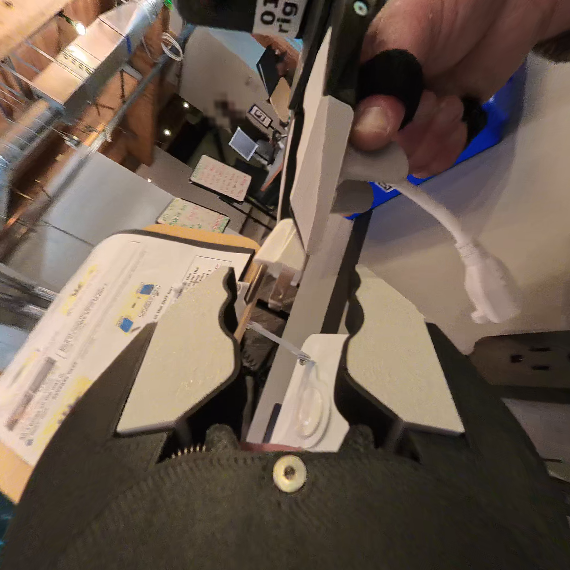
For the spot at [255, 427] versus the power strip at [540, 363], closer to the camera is the power strip at [540, 363].
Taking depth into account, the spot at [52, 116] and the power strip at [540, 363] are 3.88 m apart.
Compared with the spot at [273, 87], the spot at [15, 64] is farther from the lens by 0.62 m.
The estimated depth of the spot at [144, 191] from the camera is 4.45 m.
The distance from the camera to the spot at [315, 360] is 0.40 m.
